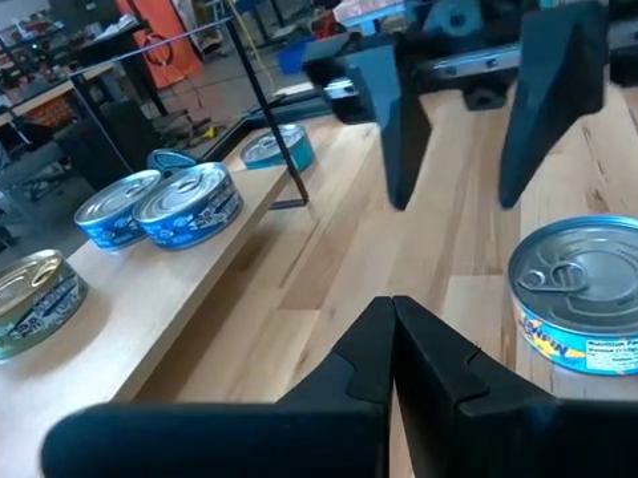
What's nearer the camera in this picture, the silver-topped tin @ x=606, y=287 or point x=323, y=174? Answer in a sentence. Of the silver-topped tin @ x=606, y=287 and point x=323, y=174, the shallower in depth is the silver-topped tin @ x=606, y=287.
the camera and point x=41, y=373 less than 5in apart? No.
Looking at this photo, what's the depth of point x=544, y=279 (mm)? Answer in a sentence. Seen from the camera, point x=544, y=279 lies at a depth of 213mm.
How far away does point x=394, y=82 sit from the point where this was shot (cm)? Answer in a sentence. Point x=394, y=82 lies at roughly 20.1cm from the camera.
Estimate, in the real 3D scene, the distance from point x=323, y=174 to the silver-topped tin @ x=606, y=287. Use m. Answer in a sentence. Point x=323, y=174 and the silver-topped tin @ x=606, y=287 sit about 0.329m from each other.
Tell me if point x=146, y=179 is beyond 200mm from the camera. Yes.
